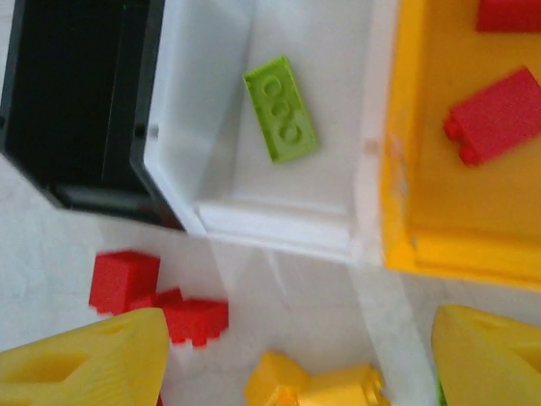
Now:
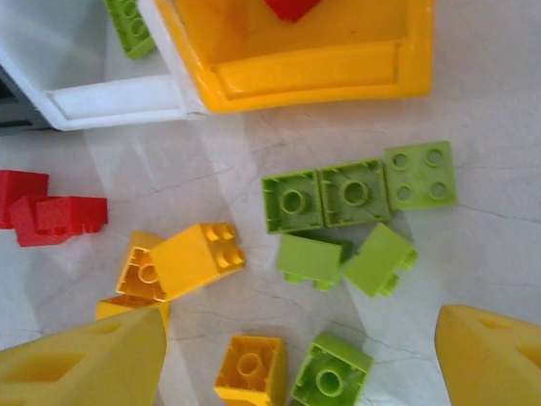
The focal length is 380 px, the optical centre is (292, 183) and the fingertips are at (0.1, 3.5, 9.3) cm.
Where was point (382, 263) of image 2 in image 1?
out of view
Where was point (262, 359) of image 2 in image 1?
out of view
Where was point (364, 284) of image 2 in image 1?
out of view
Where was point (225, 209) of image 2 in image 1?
[369, 348]
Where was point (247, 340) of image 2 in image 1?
out of view
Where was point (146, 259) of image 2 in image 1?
[287, 398]
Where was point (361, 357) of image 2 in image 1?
out of view
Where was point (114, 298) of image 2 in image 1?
out of view
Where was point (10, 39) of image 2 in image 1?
[169, 157]
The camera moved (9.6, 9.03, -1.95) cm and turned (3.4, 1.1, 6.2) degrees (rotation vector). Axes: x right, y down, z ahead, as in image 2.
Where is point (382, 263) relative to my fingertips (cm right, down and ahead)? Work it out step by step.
In image 1: out of view, so can't triangulate
Depth by eye: about 17.5 cm
Right of the camera = (x - centre x) * depth / focal length = (382 - 292) * 17.5 / 380 = 4.1 cm
Down from the camera = (y - centre y) * depth / focal length = (263 - 183) * 17.5 / 380 = 3.7 cm
Offset = (right, down, depth) - fingertips = (4.1, 3.7, 17.5) - (0.1, 3.5, 9.3) = (4.0, 0.2, 8.2) cm
Is that point where the fingertips would close? no
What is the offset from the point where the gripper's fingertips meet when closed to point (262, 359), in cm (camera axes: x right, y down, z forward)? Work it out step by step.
In image 1: out of view, so can't triangulate
Depth by eye: about 21.4 cm
Right of the camera = (x - centre x) * depth / focal length = (262 - 292) * 21.4 / 380 = -1.7 cm
Down from the camera = (y - centre y) * depth / focal length = (359 - 183) * 21.4 / 380 = 9.9 cm
Offset = (right, down, depth) - fingertips = (-1.7, 9.9, 21.4) - (0.1, 3.5, 9.3) = (-1.8, 6.4, 12.1) cm
Is that point where the fingertips would close? no
